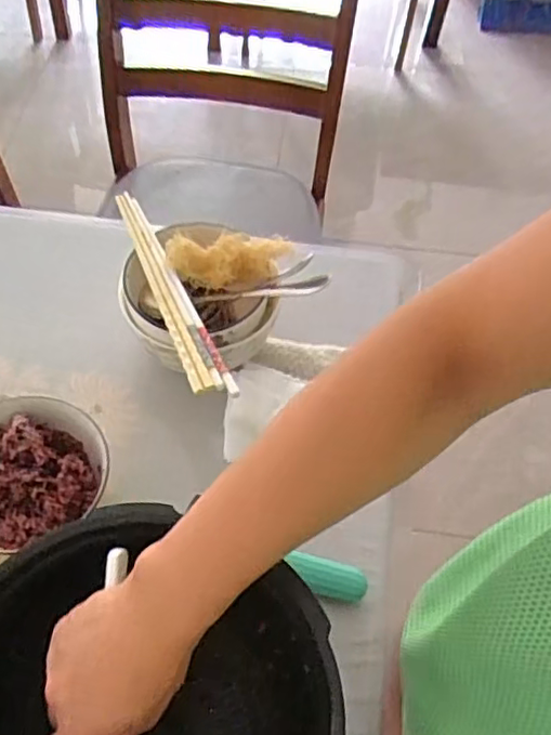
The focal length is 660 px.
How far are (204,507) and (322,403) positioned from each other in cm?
8.4

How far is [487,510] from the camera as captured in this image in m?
0.529

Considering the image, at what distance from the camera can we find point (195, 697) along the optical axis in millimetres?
476

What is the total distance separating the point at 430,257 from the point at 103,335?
1.329 metres

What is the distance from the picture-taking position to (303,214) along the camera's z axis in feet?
4.620

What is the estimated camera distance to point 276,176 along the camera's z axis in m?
1.358

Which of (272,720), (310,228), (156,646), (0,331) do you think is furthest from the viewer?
(310,228)

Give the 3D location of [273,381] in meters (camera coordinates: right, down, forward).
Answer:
(-0.004, 0.016, 0.620)

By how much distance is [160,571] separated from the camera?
33.6cm

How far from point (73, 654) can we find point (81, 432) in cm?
23.6

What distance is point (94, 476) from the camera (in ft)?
1.716

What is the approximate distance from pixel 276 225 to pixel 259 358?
806 millimetres

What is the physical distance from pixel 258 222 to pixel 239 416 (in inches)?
34.09

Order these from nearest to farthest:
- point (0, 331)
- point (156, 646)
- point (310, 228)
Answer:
point (156, 646) < point (0, 331) < point (310, 228)

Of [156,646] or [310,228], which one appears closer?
[156,646]

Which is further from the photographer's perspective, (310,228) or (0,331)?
(310,228)

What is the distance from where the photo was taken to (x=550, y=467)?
50.9 centimetres

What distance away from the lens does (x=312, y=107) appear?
3.991ft

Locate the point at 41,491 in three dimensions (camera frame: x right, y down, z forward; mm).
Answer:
(-187, 100, 505)

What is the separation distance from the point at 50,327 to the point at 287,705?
428 millimetres

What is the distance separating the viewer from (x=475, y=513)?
53.1 cm

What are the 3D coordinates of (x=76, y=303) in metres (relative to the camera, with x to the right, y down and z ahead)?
(-0.209, -0.064, 0.685)
